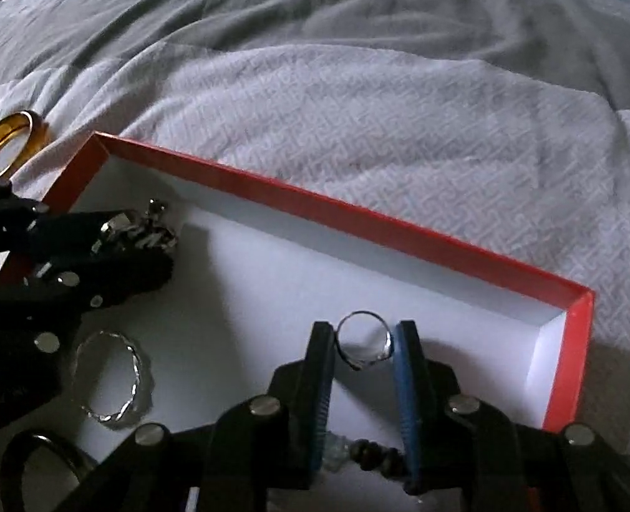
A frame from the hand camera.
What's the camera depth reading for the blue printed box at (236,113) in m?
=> Not in the image
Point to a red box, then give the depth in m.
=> (344,211), 0.108 metres
